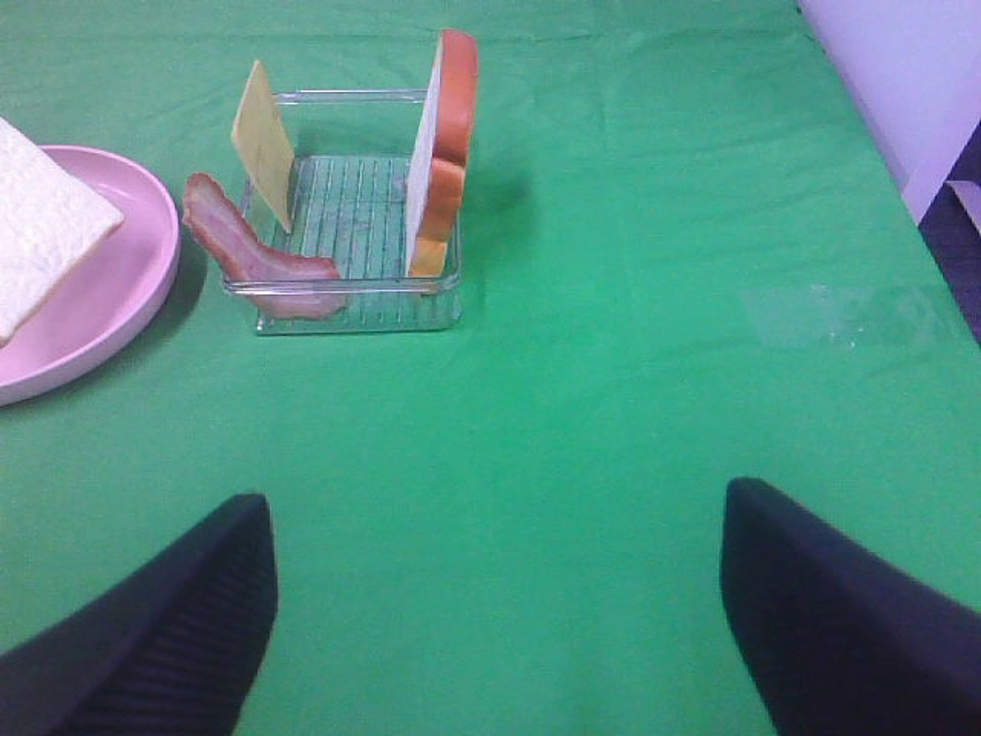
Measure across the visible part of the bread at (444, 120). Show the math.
True size ~ 13.9 cm
Edge pixels: (420, 275), (459, 33)
Apparent size = sqrt((459 - 420)**2 + (275 - 33)**2) = 245 px
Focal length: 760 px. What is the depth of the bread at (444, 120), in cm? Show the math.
Distance from the camera = focal length * true size / apparent size = 760 * 13.9 / 245 = 43.1 cm
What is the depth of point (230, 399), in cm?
43.1
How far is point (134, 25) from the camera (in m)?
0.682
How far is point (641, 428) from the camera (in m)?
0.423
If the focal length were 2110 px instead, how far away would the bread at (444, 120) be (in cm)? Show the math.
Distance from the camera = focal length * true size / apparent size = 2110 * 13.9 / 245 = 119.7 cm
